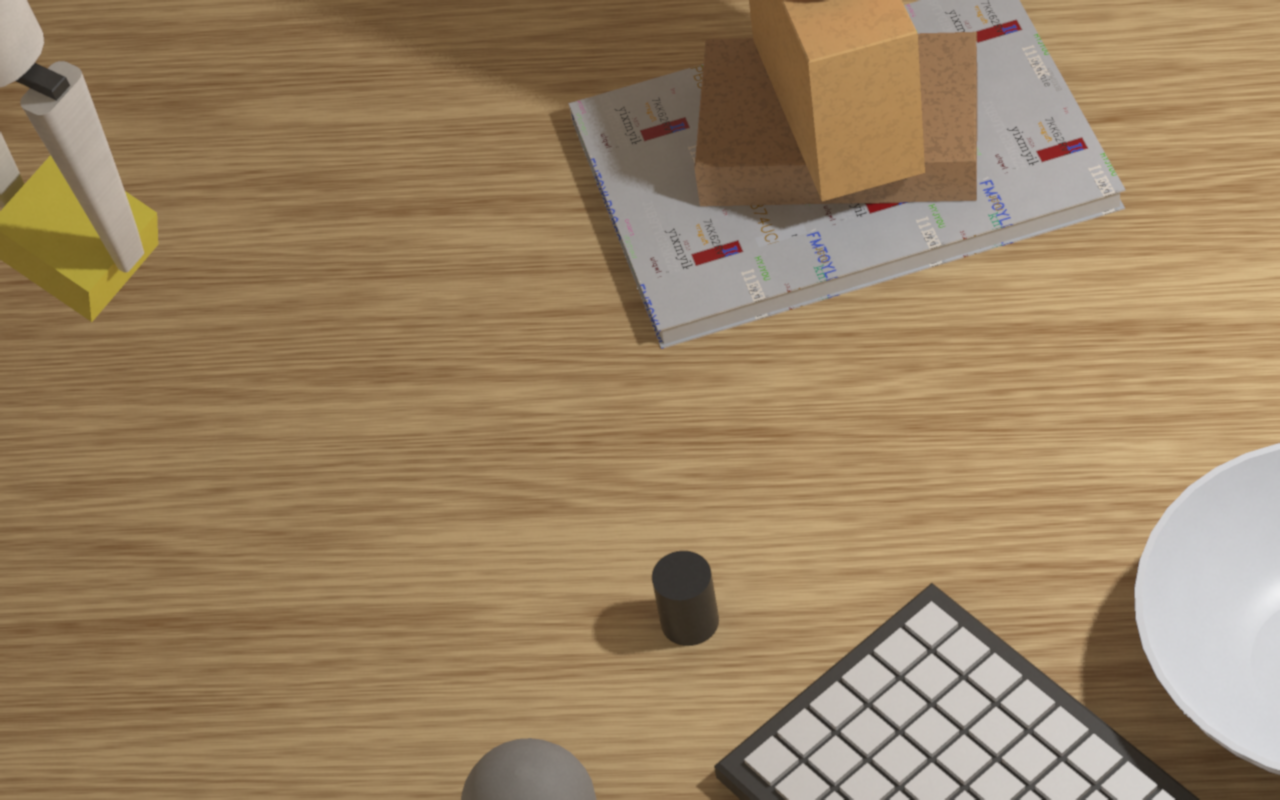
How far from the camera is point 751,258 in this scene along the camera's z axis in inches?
53.60

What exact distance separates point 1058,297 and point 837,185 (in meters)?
0.119

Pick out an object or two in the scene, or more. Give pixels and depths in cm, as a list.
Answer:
- box (846, 87): 128.4 cm
- cylinder (685, 598): 121.7 cm

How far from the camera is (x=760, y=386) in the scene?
1.331 metres

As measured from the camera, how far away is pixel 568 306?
1375mm

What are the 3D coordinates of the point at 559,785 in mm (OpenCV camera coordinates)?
(-33, 157, 1150)

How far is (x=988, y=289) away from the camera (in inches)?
53.19

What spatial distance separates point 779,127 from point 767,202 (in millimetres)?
37

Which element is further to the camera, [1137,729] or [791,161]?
[791,161]

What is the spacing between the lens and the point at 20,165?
1.478 m

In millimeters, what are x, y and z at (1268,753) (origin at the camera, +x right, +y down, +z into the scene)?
(258, 145, 1160)

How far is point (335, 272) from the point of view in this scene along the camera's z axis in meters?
1.406

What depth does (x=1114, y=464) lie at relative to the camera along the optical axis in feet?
4.198

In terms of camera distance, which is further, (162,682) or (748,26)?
(748,26)

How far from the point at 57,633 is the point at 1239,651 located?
20.83 inches

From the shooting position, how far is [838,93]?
1.285 meters

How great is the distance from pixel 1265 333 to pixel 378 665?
0.438 meters

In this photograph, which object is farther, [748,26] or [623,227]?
[748,26]
